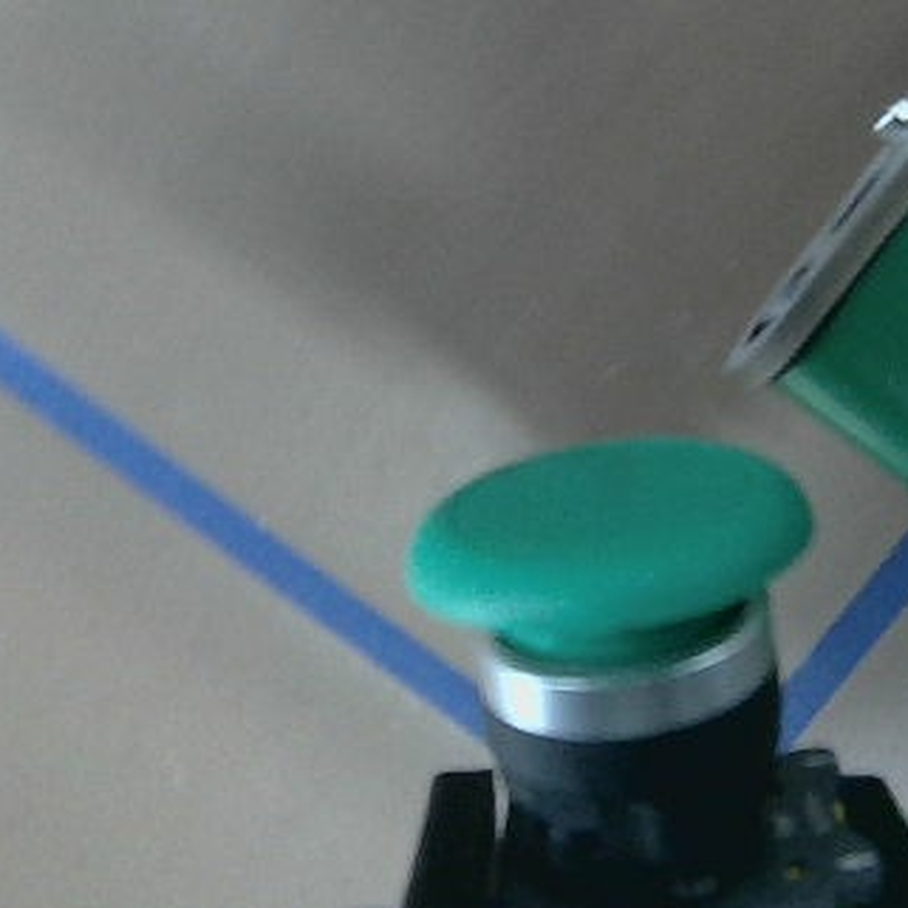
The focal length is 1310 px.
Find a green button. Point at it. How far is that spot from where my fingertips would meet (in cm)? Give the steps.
Where the fingertips would meet: at (671, 837), depth: about 16.0 cm
Green button: at (609, 553), depth: about 14.2 cm
Ahead = object depth - fingertip depth = 14.2 - 16.0 = -1.8 cm
Right of the fingertips: about -0.8 cm
Down from the fingertips: about -3.8 cm
Distance = sqrt(ahead^2 + right^2 + down^2) = sqrt((-1.8)^2 + (-0.8)^2 + (-3.8)^2) = 4.3 cm
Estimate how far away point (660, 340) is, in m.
0.27
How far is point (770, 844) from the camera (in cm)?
13.7
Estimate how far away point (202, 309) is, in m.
0.27
